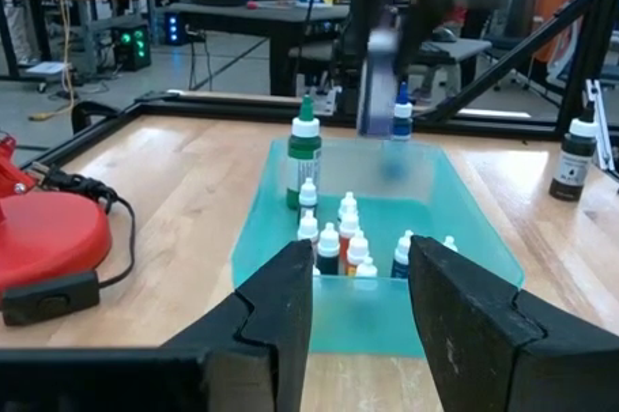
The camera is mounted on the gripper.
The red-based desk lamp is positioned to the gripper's left.
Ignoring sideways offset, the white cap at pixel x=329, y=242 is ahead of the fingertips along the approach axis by 21.9 centimeters.
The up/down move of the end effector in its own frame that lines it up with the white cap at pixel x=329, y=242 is 12.0 centimeters down.
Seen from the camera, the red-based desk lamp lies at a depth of 36.3 centimeters.
